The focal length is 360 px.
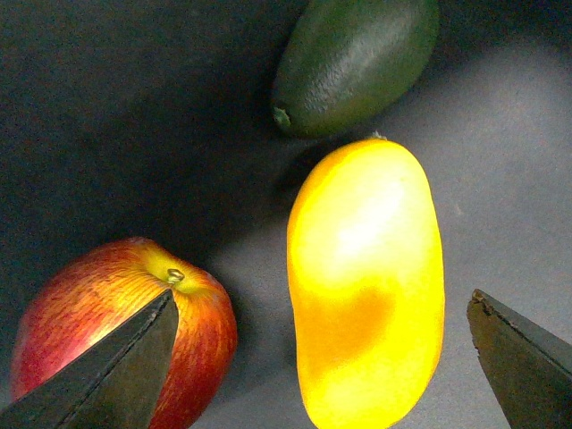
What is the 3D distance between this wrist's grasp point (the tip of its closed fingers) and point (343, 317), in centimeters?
2.6

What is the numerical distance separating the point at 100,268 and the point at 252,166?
8.8 cm

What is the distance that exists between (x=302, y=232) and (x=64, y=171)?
138 millimetres

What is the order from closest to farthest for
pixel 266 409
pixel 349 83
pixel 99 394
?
pixel 99 394 < pixel 349 83 < pixel 266 409

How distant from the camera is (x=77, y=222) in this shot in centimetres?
18.2

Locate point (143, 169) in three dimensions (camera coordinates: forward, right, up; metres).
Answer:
(0.184, -0.074, 0.026)

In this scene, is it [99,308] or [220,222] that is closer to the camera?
[99,308]

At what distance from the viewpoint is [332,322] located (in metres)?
0.12

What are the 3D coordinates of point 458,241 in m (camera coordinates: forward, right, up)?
(0.172, 0.083, -0.011)

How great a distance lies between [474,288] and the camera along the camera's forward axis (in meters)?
0.17

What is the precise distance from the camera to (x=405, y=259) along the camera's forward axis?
0.402 feet

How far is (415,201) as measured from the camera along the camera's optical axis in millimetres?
127

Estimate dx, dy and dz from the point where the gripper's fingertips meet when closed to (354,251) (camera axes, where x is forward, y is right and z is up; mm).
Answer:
(22, 15, 11)

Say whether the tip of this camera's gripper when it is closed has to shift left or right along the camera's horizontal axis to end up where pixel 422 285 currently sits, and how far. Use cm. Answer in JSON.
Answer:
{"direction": "right", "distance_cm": 3.9}

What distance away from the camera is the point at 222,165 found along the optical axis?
0.18 m

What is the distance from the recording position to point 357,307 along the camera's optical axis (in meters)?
0.12

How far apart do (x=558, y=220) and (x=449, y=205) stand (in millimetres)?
54

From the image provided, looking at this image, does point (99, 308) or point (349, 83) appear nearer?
point (99, 308)

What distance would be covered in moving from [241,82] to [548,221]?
169 mm

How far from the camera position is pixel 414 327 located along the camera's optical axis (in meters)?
0.12

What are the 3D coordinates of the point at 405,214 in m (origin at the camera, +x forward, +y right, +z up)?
(0.125, 0.042, 0.001)

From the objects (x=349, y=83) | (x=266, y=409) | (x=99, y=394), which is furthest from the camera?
(x=266, y=409)

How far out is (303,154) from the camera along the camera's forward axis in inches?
7.09

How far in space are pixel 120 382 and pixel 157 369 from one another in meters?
0.02

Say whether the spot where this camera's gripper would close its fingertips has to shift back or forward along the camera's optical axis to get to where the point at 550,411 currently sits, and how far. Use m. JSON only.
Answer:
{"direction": "back", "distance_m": 0.028}

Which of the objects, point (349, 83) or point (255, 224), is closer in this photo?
point (349, 83)

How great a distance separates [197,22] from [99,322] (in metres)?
0.16
